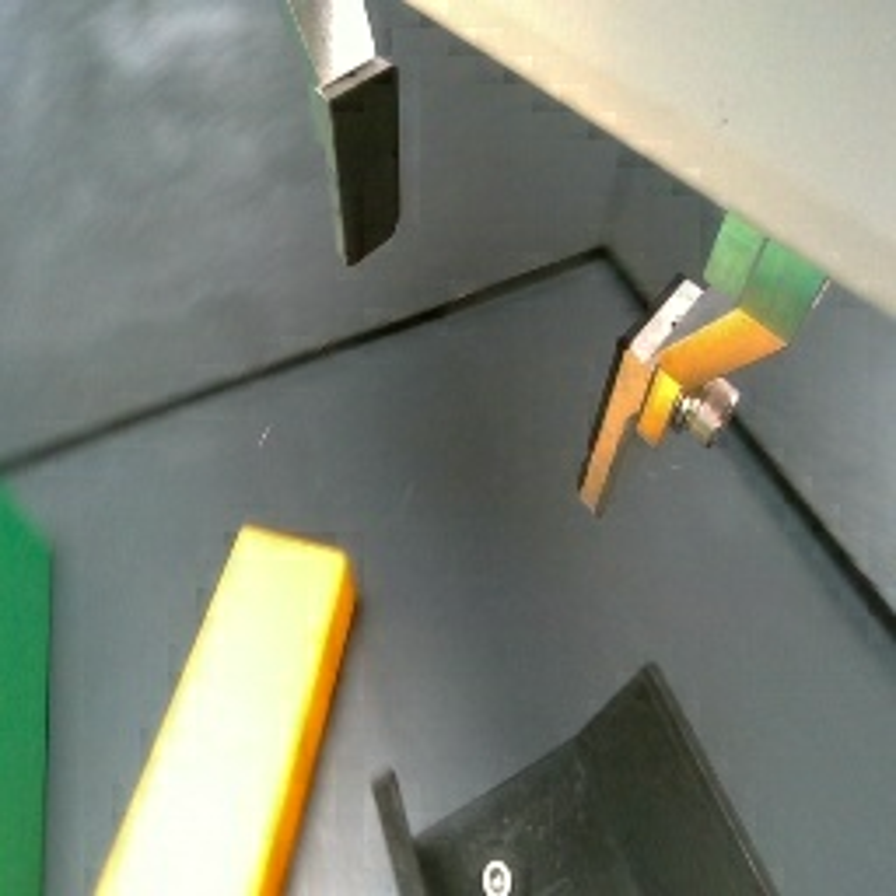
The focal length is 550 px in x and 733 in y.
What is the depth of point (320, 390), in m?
0.322
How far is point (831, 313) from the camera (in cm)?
27.3
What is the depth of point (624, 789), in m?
0.199
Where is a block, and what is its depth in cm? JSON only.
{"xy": [246, 719], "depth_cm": 19.8}
